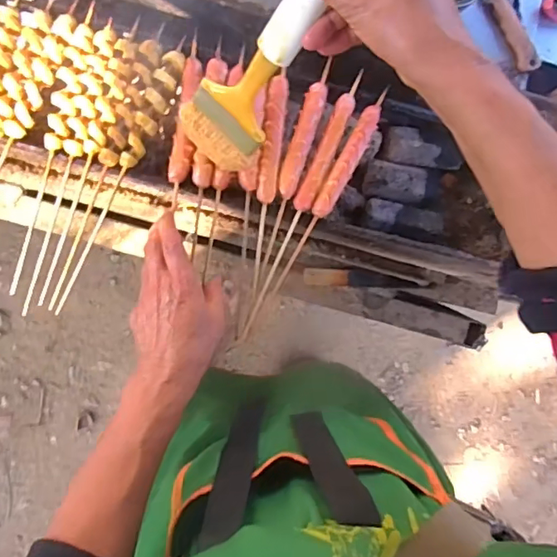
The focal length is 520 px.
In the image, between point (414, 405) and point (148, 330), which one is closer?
point (148, 330)

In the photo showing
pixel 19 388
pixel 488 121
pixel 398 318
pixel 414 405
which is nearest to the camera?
pixel 488 121

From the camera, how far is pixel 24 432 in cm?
124.5

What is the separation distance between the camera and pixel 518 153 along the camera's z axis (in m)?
0.279

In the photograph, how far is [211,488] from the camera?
0.433m

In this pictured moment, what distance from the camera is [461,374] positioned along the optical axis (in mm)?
1352

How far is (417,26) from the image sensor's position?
10.74 inches

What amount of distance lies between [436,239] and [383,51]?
30.9 cm

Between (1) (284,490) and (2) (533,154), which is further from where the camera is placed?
(1) (284,490)

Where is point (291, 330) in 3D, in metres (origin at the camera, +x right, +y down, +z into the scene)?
(0.031, 0.119, 1.311)

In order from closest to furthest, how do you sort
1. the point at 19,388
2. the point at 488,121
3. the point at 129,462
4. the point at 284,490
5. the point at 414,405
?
the point at 488,121 → the point at 129,462 → the point at 284,490 → the point at 19,388 → the point at 414,405

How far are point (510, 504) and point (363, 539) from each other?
123.1cm

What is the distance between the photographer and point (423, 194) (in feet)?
1.897

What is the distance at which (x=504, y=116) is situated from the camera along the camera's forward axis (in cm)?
27.7

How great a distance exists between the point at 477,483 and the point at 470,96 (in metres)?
1.296

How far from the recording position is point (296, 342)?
1318mm

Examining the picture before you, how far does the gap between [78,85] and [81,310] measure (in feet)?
2.835

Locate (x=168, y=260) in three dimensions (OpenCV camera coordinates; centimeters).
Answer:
(-9.9, -1.9, 47.3)

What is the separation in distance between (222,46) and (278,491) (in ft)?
1.332

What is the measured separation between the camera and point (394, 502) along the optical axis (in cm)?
39.9

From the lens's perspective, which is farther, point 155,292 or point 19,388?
point 19,388

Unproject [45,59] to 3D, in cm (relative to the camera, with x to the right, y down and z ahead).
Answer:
(-22.6, -21.3, 47.9)

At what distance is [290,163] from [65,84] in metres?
0.231
